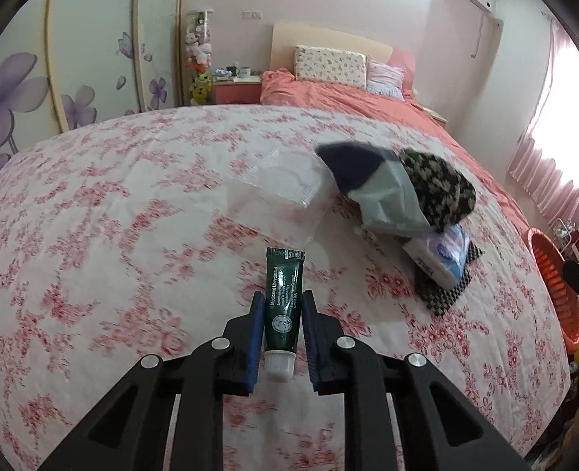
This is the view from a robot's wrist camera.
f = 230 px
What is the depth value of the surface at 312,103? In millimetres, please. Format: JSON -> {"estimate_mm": 1245}
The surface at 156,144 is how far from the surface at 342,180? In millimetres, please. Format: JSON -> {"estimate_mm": 245}
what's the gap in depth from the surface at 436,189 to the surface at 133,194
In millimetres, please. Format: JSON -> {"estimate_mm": 47}
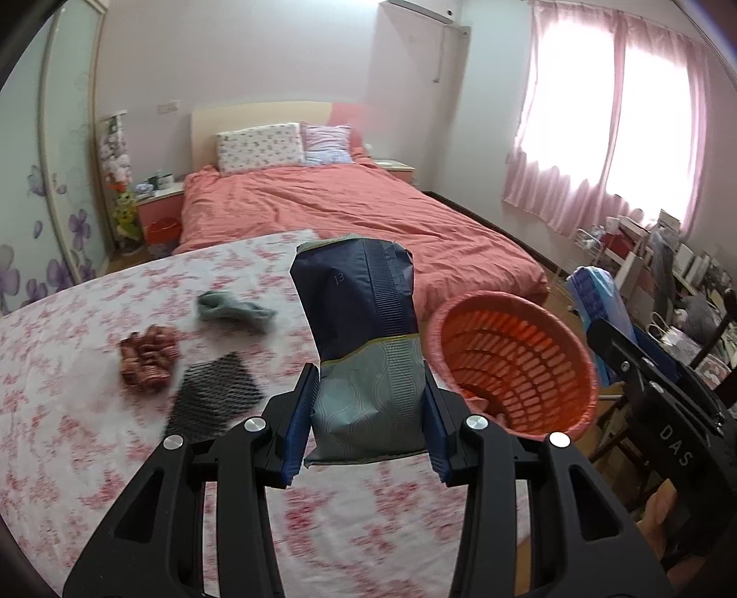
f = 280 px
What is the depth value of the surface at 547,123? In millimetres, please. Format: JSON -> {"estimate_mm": 1743}
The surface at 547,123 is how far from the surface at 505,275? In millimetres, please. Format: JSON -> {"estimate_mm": 1903}
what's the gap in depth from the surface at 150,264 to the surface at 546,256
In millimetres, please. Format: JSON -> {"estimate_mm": 1807}
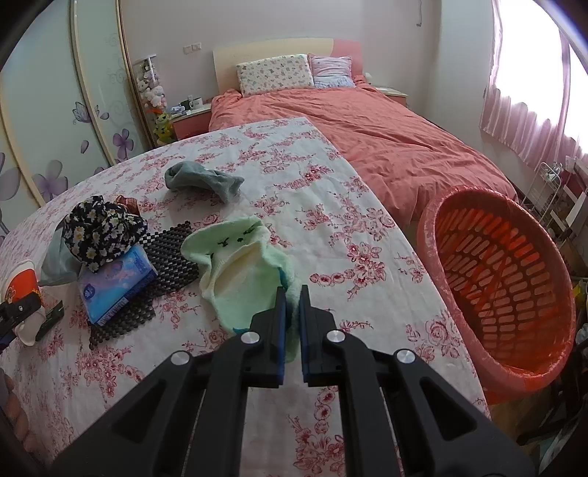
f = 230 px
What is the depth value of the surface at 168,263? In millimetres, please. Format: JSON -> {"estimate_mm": 174}
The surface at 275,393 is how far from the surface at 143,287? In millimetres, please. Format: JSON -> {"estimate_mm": 131}
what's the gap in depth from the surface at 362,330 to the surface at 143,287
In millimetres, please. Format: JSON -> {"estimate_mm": 23}
